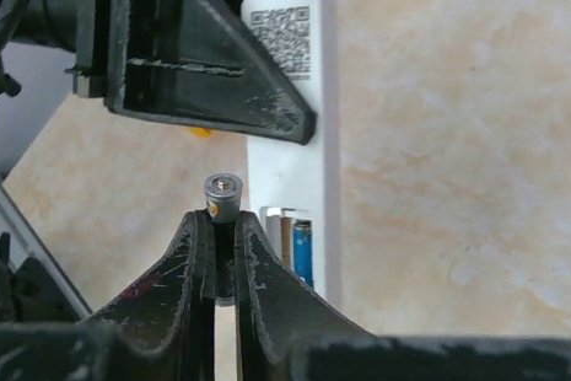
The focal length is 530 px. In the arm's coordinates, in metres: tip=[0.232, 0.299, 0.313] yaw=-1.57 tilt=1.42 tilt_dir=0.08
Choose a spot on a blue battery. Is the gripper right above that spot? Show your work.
Blue battery: pixel (302, 226)
Going straight down, the gripper lands at: (225, 224)
Offset right in the image: about -0.005 m (as if seen from straight overhead; perspective puts the point's pixel right of the landing spot)
Offset up in the image: about 0.026 m
Image right, in the arm's axes = (cos(yaw), sin(yaw)) = (cos(-1.57), sin(-1.57)) = (0.001, -1.000)
Image up, in the arm's axes = (-sin(yaw), cos(yaw)) = (1.000, 0.001)
Move = offset right * image right + offset up * image up = -0.005 * (0.001, -1.000) + 0.026 * (1.000, 0.001) = (0.026, 0.005) m
New position = tip + move = (0.232, 0.299) + (0.026, 0.005) = (0.258, 0.304) m
Distance to move = sqrt(0.026^2 + 0.005^2) = 0.026 m
Lined up (within 0.02 m)? 0.026 >= 0.02, so no
